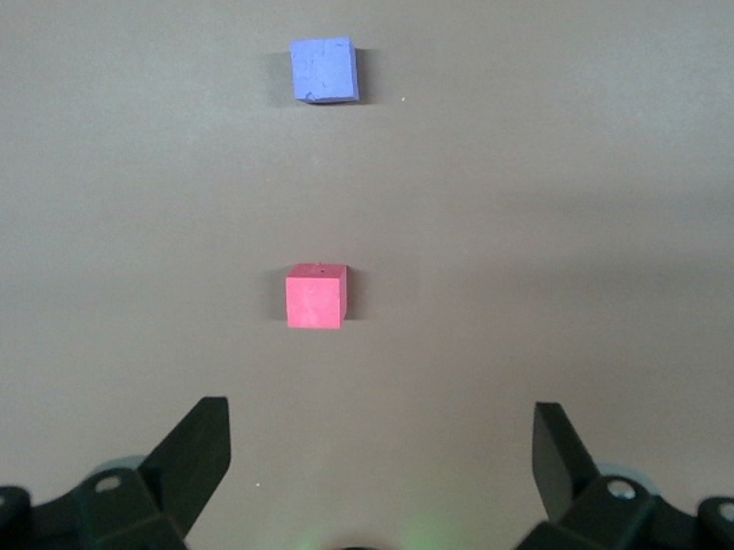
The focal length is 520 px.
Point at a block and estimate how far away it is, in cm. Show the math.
Location: (323, 63)
Endpoints: (322, 38), (326, 102)
Apparent span = sqrt((326 - 322)^2 + (102 - 38)^2) = 64 px
Physical span: about 6.3 cm
Depth = focal length * physical span / apparent span = 520 * 6.3 / 64 = 51.2 cm
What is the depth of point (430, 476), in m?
0.677
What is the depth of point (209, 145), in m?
0.598
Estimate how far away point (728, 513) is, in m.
0.097
